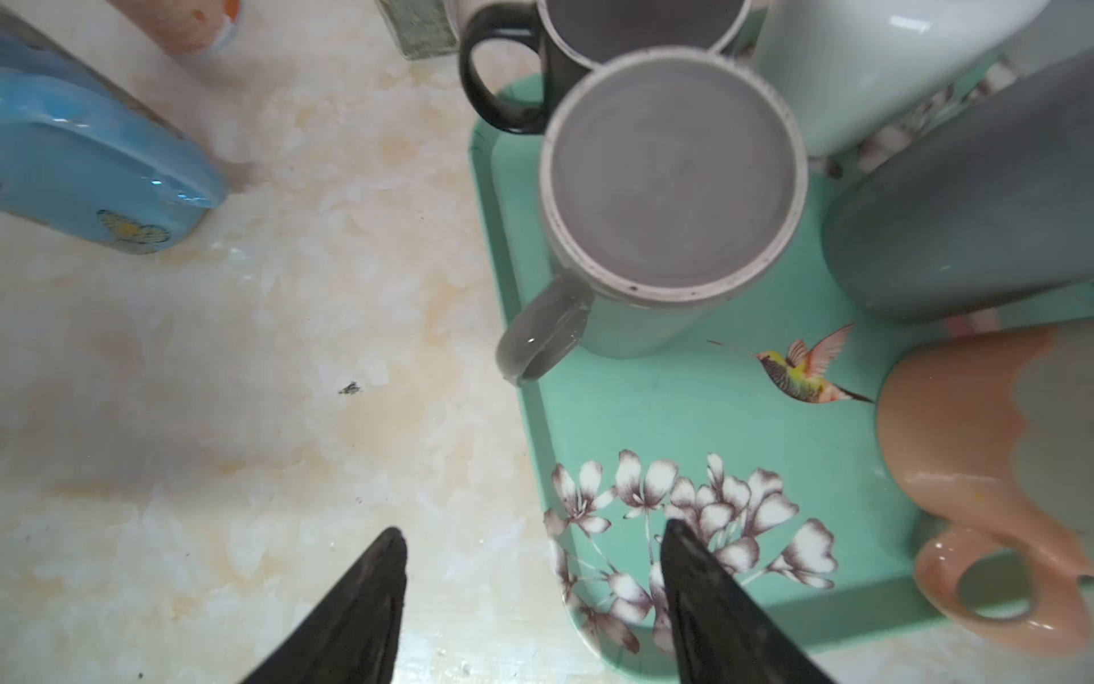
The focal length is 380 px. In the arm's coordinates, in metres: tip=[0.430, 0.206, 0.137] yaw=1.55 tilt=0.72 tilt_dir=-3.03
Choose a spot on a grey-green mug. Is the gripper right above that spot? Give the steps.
Grey-green mug: at (669, 177)
Where the gripper would land: (551, 482)
Error right in the image ≈ 0.042 m
Error up in the image ≈ 0.094 m
Image right, in the arm's axes = (cos(yaw), sin(yaw)) = (cos(1.55), sin(1.55)) = (0.021, 1.000)
Image up, in the arm's axes = (-sin(yaw), cos(yaw)) = (-1.000, 0.021)
Move = error right × image right + error up × image up = 0.042 × (0.021, 1.000) + 0.094 × (-1.000, 0.021) = (-0.093, 0.044) m
New position = tip + move = (0.430, 0.206) + (-0.093, 0.044) = (0.337, 0.250) m
Distance to move = √((-0.093)² + 0.044²) = 0.103 m
Lined up (within 0.02 m)? 0.103 ≥ 0.02, so no
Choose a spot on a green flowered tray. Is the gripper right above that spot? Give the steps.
Green flowered tray: at (681, 410)
Where the gripper would land: (551, 482)
Error right in the image ≈ 0.069 m
Error up in the image ≈ 0.034 m
Image right, in the arm's axes = (cos(yaw), sin(yaw)) = (cos(1.55), sin(1.55)) = (0.021, 1.000)
Image up, in the arm's axes = (-sin(yaw), cos(yaw)) = (-1.000, 0.021)
Move = error right × image right + error up × image up = 0.069 × (0.021, 1.000) + 0.034 × (-1.000, 0.021) = (-0.033, 0.070) m
New position = tip + move = (0.430, 0.206) + (-0.033, 0.070) = (0.397, 0.276) m
Distance to move = √((-0.033)² + 0.070²) = 0.077 m
Lined up (within 0.02 m)? 0.077 ≥ 0.02, so no
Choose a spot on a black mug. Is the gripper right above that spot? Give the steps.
Black mug: at (559, 78)
Where the gripper would land: (551, 482)
Error right in the image ≈ 0.010 m
Error up in the image ≈ 0.158 m
Image right, in the arm's axes = (cos(yaw), sin(yaw)) = (cos(1.55), sin(1.55)) = (0.021, 1.000)
Image up, in the arm's axes = (-sin(yaw), cos(yaw)) = (-1.000, 0.021)
Move = error right × image right + error up × image up = 0.010 × (0.021, 1.000) + 0.158 × (-1.000, 0.021) = (-0.158, 0.013) m
New position = tip + move = (0.430, 0.206) + (-0.158, 0.013) = (0.272, 0.219) m
Distance to move = √((-0.158)² + 0.013²) = 0.159 m
Lined up (within 0.02 m)? 0.159 ≥ 0.02, so no
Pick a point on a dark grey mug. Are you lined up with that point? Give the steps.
Dark grey mug: at (959, 226)
Where the gripper would land: (551, 482)
Error right in the image ≈ 0.163 m
Error up in the image ≈ 0.096 m
Image right, in the arm's axes = (cos(yaw), sin(yaw)) = (cos(1.55), sin(1.55)) = (0.021, 1.000)
Image up, in the arm's axes = (-sin(yaw), cos(yaw)) = (-1.000, 0.021)
Move = error right × image right + error up × image up = 0.163 × (0.021, 1.000) + 0.096 × (-1.000, 0.021) = (-0.093, 0.165) m
New position = tip + move = (0.430, 0.206) + (-0.093, 0.165) = (0.337, 0.371) m
Distance to move = √((-0.093)² + 0.165²) = 0.189 m
Lined up (within 0.02 m)? 0.189 ≥ 0.02, so no
